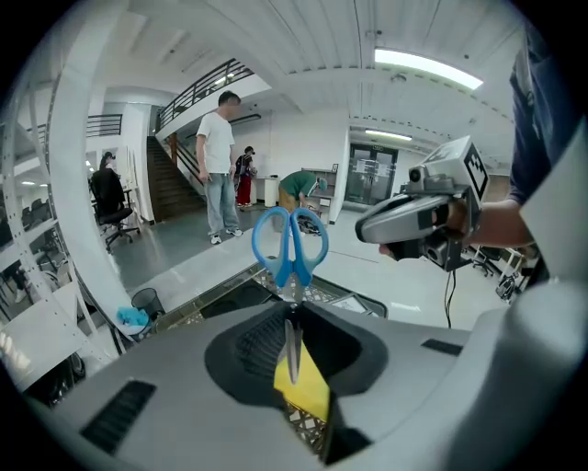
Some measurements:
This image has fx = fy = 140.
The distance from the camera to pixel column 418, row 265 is 6.1 feet.
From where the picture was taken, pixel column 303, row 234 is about 9.1 feet away.
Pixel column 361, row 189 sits 16.9 feet from the camera.
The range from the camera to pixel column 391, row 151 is 13.5 feet.
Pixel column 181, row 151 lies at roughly 10.3 feet from the camera.
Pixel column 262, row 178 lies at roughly 11.4 feet from the camera.
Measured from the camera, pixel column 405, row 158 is 12.8 feet away.
